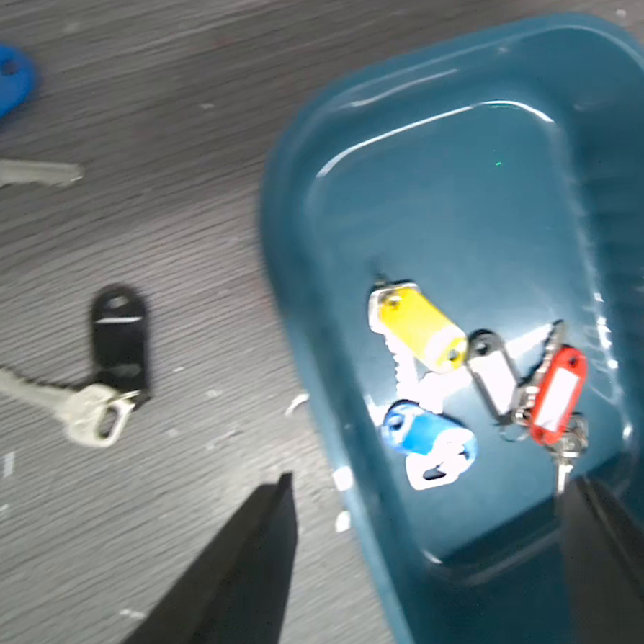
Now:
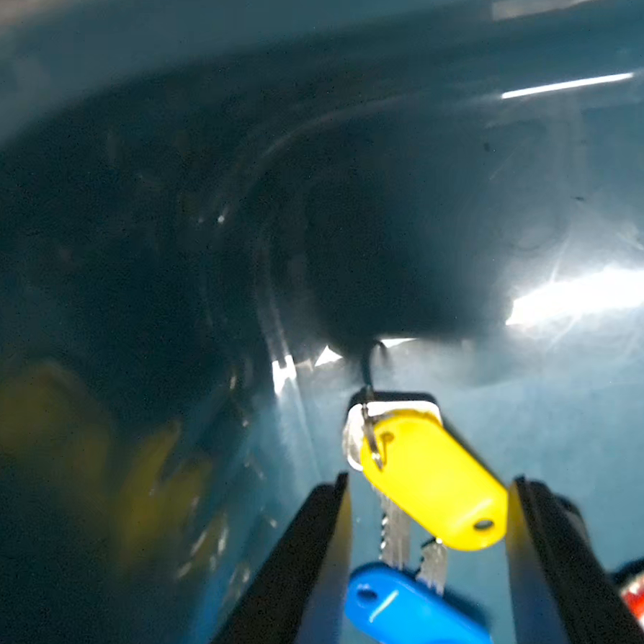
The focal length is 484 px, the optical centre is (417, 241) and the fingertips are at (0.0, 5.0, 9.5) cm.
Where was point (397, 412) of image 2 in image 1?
[396, 290]
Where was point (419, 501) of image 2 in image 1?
[415, 339]
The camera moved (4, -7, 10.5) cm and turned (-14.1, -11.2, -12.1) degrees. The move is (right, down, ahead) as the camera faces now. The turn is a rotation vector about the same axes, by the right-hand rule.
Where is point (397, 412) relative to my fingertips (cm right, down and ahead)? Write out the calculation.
Same point in image 1: (396, 290)
Lens distortion: small
Without the rotation = (396, 290) rotated by (14.1, 11.2, 12.1) degrees = (494, 175)
Parallax in y = 175 - 412 = -237 px
Pixels from centre = 175 - 241 = -66 px
Depth = (focal length * move down - pixels from centre * move ahead) / parallax = (484 * (-7) - (-66) * 10.5) / (-237) = (-3388 - (-693)) / (-237) = -2695 / (-237) = 11.4 cm
Right of the camera ≈ -0.5 cm
Down from the camera ≈ 3.8 cm
Offset = (right, down, depth) - fingertips = (-0.5, 3.8, 11.4) - (0.0, 5.0, 9.5) = (-0.5, -1.2, 1.9) cm
Would closing now pinch that exact spot? no
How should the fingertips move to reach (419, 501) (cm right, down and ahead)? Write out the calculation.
Same point in image 1: (415, 339)
Lens distortion: small
Without the rotation = (415, 339) rotated by (14.1, 11.2, 12.1) degrees = (502, 227)
Parallax in y = 227 - 501 = -274 px
Pixels from centre = 227 - 241 = -14 px
Depth = (focal length * move down - pixels from centre * move ahead) / parallax = (484 * (-7) - (-14) * 10.5) / (-274) = (-3388 - (-147)) / (-274) = -3241 / (-274) = 11.8 cm
Right of the camera ≈ 0.1 cm
Down from the camera ≈ 6.0 cm
Offset = (right, down, depth) - fingertips = (0.1, 6.0, 11.8) - (0.0, 5.0, 9.5) = (0.1, 1.0, 2.3) cm
Would closing now pinch that exact spot? no
